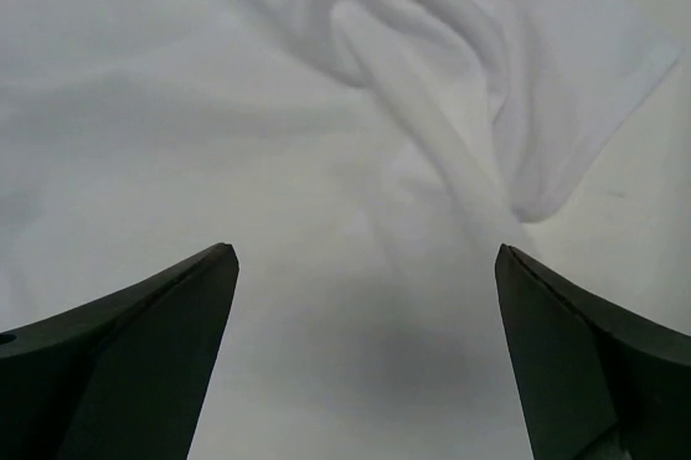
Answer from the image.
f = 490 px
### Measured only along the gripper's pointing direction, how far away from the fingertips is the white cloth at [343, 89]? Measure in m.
0.152 meters.

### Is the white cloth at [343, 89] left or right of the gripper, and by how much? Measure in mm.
20 millimeters to the left.

